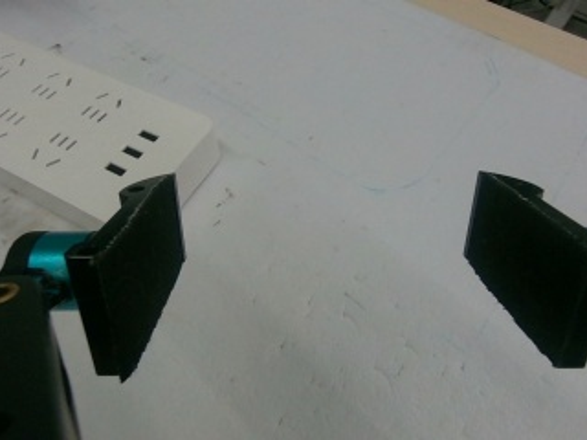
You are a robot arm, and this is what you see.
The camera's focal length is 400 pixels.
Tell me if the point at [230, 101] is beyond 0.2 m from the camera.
yes

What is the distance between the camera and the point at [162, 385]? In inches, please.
7.3 in.

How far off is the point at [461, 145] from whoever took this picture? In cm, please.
The depth is 26.7 cm.

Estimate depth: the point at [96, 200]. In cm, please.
It's roughly 20.5 cm from the lens.

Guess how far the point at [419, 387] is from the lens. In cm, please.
About 18.7 cm.

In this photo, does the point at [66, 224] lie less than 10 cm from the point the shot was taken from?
no

